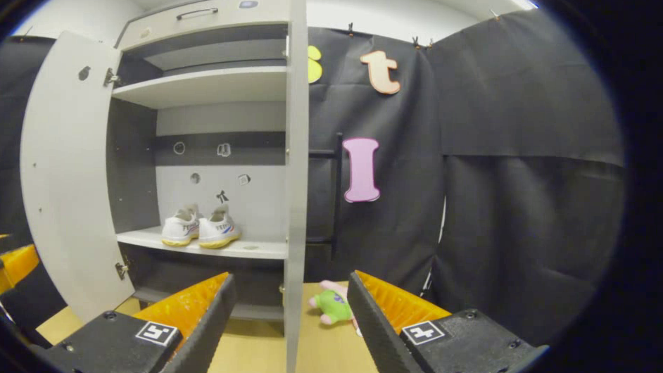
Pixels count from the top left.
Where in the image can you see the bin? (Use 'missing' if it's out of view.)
missing
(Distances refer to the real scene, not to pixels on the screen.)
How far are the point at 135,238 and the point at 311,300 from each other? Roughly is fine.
60 centimetres
